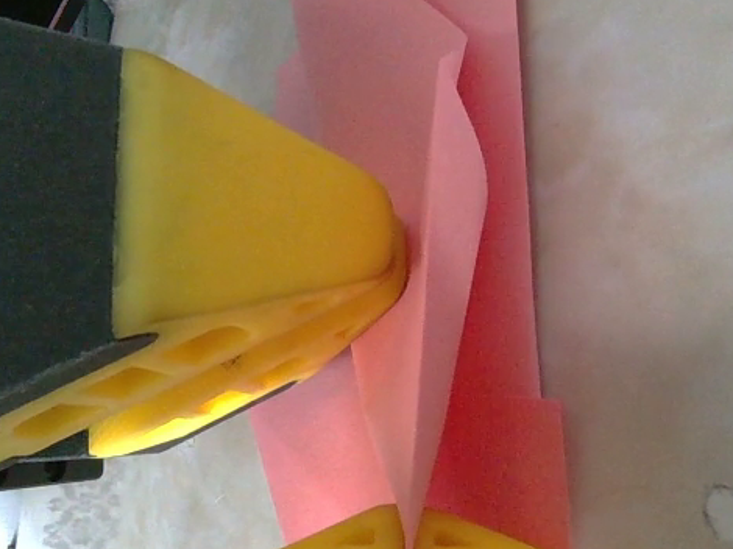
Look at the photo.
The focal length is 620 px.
So how far away from us is the point at (495, 340) in this picture?
Options: 49mm | 97mm | 13mm | 25mm
97mm
How far is the point at (49, 67) located from the point at (495, 340)?
Options: 71mm | 33mm | 16mm
71mm
Estimate the depth separation of the point at (459, 386) relative to the point at (191, 300).
Options: 32mm | 20mm
32mm
Can you see whether the point at (465, 373) or the point at (304, 521) is farther from the camera?
Options: the point at (304, 521) | the point at (465, 373)
the point at (304, 521)
the camera and the point at (686, 33) less than 140mm apart?
Options: No | Yes
Yes
Tell me how far into the scene the point at (49, 67) sits, measured from the camera.
Options: 47mm | 117mm | 74mm
74mm
What is the direct line distance between the point at (304, 521) and the point at (459, 386)?
Options: 60mm | 115mm
60mm
In the actual world, the point at (686, 33) is how far from the point at (191, 300)?
Options: 29mm | 70mm | 45mm | 108mm
70mm
